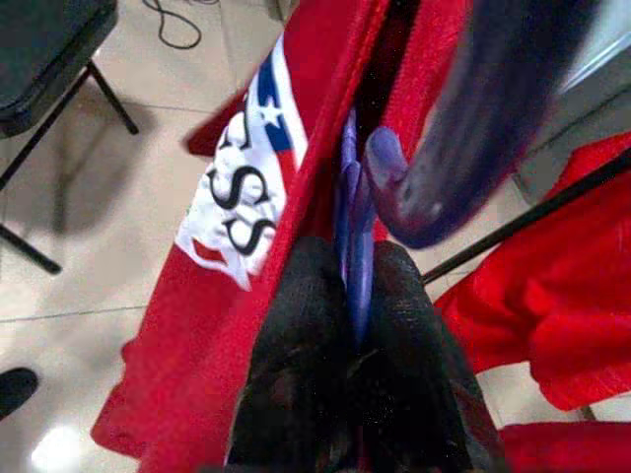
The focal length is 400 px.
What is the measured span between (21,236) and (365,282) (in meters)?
0.95

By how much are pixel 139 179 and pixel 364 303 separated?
3.245 feet

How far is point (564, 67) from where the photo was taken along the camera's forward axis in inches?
1.98

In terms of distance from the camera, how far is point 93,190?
0.90 meters

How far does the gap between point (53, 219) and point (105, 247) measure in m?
0.12

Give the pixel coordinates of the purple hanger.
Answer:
(473,118)

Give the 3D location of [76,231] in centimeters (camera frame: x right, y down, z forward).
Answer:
(-50.9, 0.7, 84.9)

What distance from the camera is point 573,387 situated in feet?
1.44

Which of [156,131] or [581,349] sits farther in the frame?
[156,131]

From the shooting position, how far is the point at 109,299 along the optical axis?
2.654ft

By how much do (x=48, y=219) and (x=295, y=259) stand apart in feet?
3.11

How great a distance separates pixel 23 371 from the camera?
694 millimetres

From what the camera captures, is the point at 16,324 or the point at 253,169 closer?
the point at 253,169

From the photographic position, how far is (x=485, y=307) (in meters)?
0.65

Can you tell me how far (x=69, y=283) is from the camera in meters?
0.80

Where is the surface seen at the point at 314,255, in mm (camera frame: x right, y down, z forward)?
(0, 5, 74)

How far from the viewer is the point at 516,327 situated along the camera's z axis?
594mm

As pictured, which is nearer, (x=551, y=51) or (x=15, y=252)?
(x=551, y=51)
